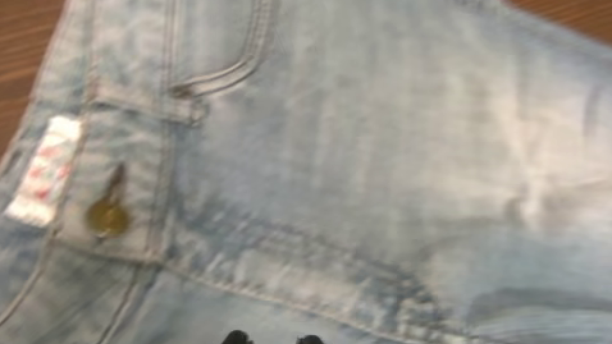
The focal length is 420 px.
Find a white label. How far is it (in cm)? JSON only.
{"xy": [44, 166], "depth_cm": 18.8}
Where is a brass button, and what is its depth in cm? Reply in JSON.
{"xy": [105, 216], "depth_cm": 19.0}
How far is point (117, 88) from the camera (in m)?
0.21
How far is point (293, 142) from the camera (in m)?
0.23
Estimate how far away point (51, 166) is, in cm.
18.9
